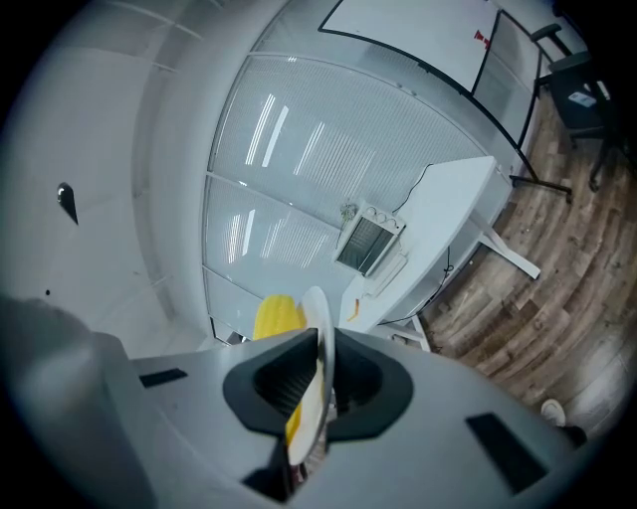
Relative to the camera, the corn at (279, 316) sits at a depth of 139 millimeters.
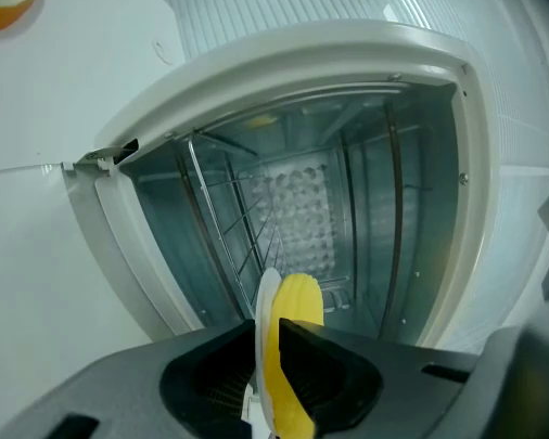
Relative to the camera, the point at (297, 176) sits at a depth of 304 millimeters.
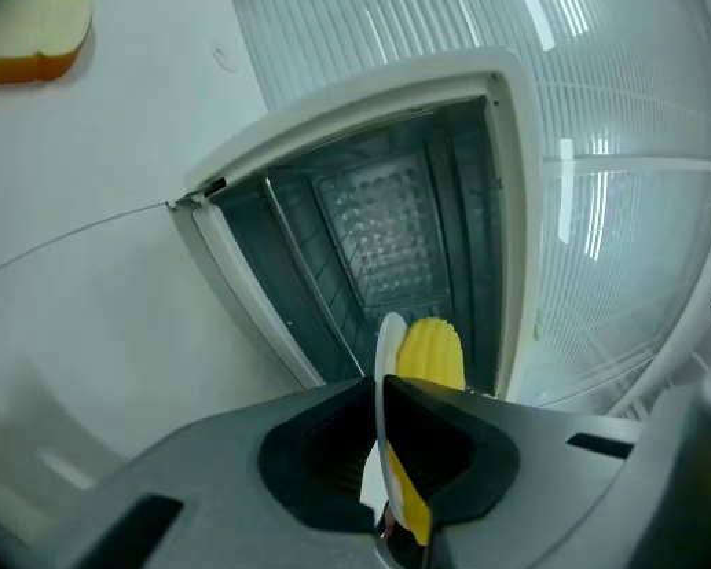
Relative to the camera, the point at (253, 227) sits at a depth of 186 millimeters.
